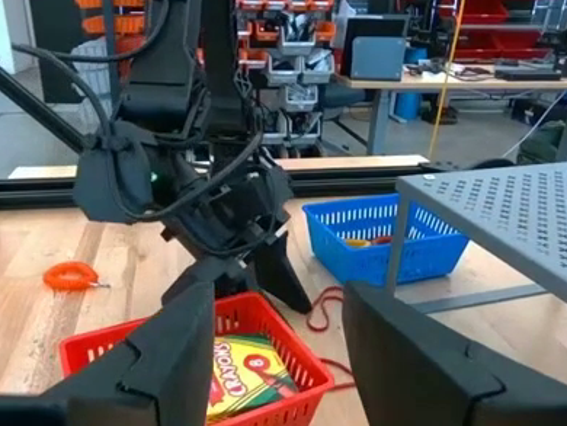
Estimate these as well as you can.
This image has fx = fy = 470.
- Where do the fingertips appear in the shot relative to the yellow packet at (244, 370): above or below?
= above
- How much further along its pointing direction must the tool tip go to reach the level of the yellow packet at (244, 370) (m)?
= 0.16
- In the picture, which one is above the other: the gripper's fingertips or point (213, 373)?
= the gripper's fingertips
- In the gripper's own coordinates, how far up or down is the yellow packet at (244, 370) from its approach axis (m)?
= 0.15 down
